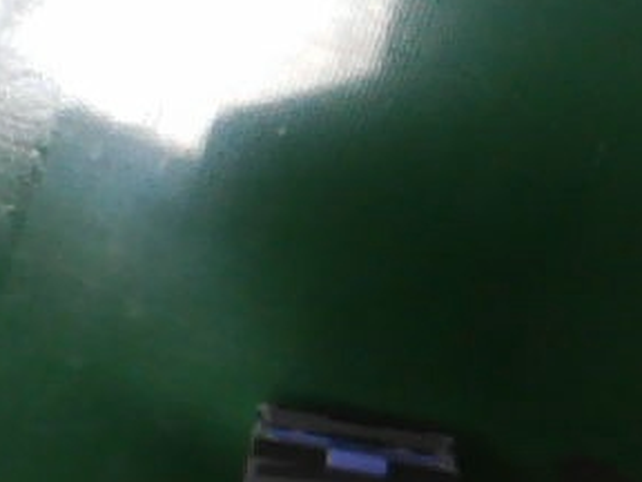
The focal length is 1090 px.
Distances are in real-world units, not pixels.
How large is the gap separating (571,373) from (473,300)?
0.062 ft

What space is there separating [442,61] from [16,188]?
0.070m

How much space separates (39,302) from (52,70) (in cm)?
3.7

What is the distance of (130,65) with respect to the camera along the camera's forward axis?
17.2 centimetres

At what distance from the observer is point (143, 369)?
0.174 metres

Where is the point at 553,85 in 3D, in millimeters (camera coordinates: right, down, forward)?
(36, -24, 171)

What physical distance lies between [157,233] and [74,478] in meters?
0.042

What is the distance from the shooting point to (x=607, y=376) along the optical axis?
174 millimetres

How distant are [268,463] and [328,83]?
0.060 m

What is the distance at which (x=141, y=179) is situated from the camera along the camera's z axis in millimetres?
173

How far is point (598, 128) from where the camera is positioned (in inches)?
6.76

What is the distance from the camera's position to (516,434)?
6.88 inches

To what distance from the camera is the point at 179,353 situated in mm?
174

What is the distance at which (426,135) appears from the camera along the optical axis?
172 mm

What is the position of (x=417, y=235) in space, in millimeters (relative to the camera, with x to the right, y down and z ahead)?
(15, -1, 173)

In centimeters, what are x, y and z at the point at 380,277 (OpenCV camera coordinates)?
(0.9, 0.6, 17.3)

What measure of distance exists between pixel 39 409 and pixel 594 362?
88 mm

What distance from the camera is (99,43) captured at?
0.172 meters
